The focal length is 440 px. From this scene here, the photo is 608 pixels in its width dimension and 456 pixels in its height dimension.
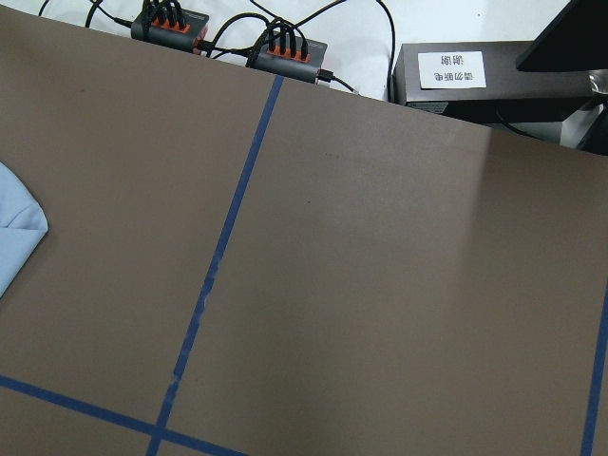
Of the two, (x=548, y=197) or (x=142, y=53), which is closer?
(x=548, y=197)

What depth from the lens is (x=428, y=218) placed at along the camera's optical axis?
0.47 m

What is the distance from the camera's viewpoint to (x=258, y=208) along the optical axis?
1.565 ft

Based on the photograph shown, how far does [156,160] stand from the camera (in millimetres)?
491

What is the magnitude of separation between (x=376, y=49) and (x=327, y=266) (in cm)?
34.8

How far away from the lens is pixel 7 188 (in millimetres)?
485

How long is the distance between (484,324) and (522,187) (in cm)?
15.5

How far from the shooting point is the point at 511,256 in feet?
1.51

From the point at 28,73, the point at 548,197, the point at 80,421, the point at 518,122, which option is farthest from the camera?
the point at 518,122

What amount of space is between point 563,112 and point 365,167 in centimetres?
29.7

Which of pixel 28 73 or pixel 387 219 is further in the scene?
pixel 28 73

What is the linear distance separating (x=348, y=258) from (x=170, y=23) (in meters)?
0.41

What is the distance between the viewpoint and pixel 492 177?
0.48 metres

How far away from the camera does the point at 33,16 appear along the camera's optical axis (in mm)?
532

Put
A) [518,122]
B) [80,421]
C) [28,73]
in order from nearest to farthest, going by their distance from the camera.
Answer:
[80,421]
[28,73]
[518,122]

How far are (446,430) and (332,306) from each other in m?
0.16

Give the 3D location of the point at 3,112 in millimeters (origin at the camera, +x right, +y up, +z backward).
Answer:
(-350, 132, -507)

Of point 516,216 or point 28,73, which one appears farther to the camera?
point 28,73

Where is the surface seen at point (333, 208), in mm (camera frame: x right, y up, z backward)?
(31, 19, -476)

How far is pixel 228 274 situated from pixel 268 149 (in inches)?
5.69

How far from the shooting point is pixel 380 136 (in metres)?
0.49

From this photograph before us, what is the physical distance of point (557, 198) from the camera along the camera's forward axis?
1.553ft

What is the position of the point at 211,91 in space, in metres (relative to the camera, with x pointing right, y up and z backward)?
(-0.108, 0.156, -0.507)
